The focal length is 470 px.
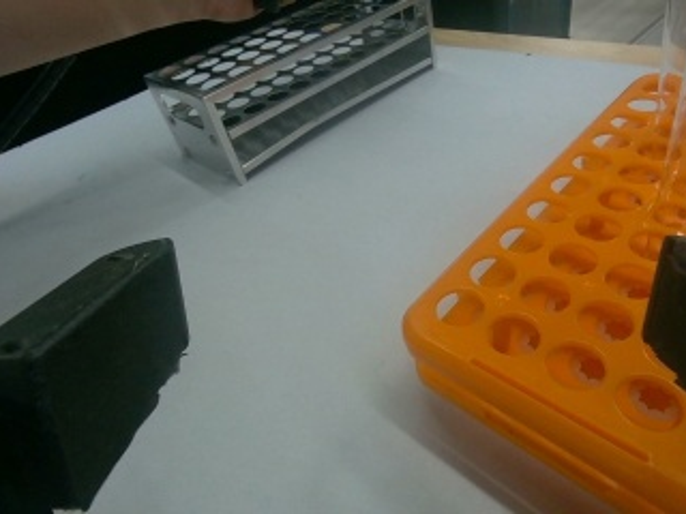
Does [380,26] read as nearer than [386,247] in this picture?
No

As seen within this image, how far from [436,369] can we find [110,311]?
0.407 ft

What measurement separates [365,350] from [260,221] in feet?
0.465

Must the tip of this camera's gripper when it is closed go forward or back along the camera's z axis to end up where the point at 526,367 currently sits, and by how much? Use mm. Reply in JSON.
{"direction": "forward", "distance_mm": 35}

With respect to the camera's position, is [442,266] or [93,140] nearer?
[442,266]

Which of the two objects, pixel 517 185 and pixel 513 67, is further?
pixel 513 67

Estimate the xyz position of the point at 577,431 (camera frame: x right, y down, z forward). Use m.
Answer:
(0.069, 0.051, 0.130)

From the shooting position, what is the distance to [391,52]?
0.431 meters

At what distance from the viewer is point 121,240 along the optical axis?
0.350 m

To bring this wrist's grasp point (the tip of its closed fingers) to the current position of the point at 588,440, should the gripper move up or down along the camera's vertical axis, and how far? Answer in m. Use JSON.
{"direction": "down", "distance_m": 0.046}

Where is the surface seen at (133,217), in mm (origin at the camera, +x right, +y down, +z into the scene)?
(-160, -31, 372)

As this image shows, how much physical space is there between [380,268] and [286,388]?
87 millimetres

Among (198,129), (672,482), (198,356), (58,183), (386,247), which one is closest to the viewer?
(672,482)

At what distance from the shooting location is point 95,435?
0.065 metres

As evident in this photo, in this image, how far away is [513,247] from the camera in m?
0.190

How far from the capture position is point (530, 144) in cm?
32.8

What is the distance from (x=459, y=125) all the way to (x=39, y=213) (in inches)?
14.03

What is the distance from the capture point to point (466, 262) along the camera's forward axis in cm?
18.7

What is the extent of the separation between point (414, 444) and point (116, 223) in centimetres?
29.1

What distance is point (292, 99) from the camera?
37.3cm

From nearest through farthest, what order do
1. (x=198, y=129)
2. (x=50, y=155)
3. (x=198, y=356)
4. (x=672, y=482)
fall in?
(x=672, y=482) → (x=198, y=356) → (x=198, y=129) → (x=50, y=155)

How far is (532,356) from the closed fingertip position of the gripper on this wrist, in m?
0.063

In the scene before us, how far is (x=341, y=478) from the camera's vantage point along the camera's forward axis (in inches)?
7.24

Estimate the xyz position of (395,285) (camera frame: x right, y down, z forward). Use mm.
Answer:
(29, 16, 255)

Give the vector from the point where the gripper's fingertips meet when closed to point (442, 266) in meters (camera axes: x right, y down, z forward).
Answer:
(0.038, -0.001, 0.146)

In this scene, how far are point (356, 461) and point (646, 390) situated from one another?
110 millimetres

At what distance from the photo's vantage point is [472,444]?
7.13 inches
